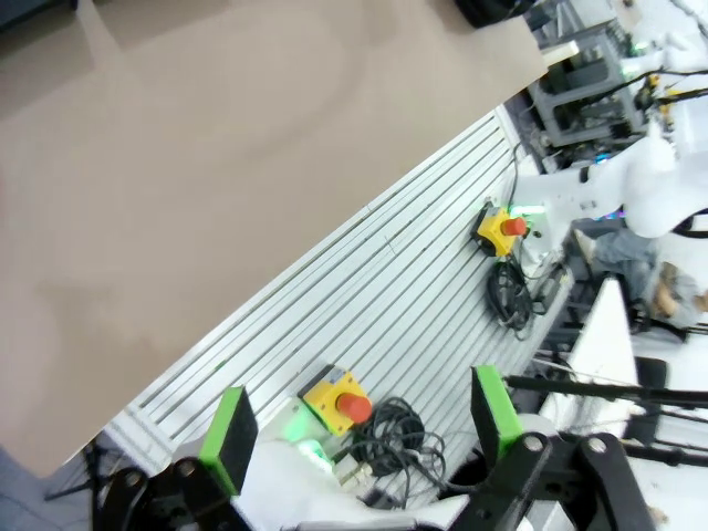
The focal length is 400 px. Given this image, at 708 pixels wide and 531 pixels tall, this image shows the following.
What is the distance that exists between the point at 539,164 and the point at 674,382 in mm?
1809

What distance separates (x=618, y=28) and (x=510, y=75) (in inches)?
90.38

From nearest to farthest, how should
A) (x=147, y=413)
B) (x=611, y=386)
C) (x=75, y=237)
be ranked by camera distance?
(x=75, y=237)
(x=147, y=413)
(x=611, y=386)

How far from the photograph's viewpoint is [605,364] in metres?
1.028

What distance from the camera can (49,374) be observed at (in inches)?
11.39

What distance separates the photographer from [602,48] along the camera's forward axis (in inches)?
70.05

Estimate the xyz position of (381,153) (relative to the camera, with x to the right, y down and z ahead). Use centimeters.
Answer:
(3.5, -15.7, 51.5)

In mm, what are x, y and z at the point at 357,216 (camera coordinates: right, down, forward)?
(5, -93, 662)

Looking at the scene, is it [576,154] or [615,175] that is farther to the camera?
[576,154]

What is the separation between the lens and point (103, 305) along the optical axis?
325mm

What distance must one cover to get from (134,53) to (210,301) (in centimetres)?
27.7

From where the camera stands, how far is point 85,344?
313 millimetres

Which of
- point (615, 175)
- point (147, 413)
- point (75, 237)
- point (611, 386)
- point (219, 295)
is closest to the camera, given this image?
point (75, 237)

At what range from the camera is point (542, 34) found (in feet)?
7.175

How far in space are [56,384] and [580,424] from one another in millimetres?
1156

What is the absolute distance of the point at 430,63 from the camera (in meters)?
0.578

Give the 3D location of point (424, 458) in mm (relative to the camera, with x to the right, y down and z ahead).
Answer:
(138, 370, 732)

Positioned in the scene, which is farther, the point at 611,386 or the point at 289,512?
the point at 611,386

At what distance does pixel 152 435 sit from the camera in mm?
466

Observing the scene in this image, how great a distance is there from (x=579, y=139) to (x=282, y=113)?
2.724 m

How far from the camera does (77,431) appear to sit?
0.988 ft

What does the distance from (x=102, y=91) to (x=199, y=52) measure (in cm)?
11.7
